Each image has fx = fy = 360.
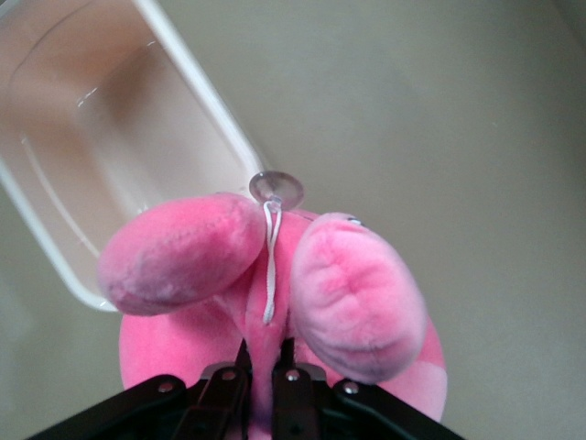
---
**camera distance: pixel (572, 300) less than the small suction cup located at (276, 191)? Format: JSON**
{"estimate": false}

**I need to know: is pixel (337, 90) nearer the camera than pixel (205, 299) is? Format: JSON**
{"estimate": false}

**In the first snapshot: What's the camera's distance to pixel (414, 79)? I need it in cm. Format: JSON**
{"estimate_cm": 43.2}

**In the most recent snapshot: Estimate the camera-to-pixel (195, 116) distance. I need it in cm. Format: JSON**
{"estimate_cm": 47.2}

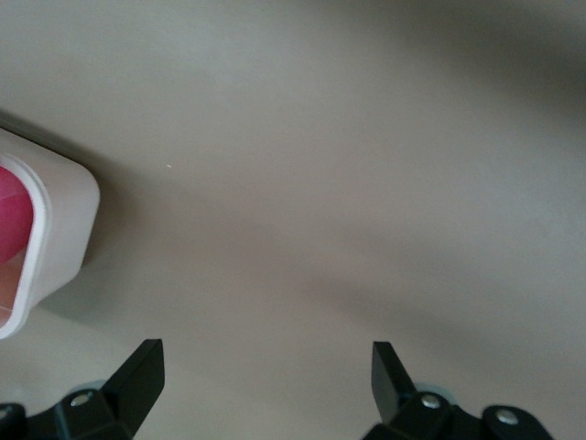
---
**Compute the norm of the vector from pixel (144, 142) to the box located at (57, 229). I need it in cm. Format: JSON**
{"estimate_cm": 16.2}

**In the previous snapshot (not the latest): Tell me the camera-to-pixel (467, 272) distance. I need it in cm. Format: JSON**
{"estimate_cm": 43.8}

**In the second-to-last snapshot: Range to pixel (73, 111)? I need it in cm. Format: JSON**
{"estimate_cm": 49.5}

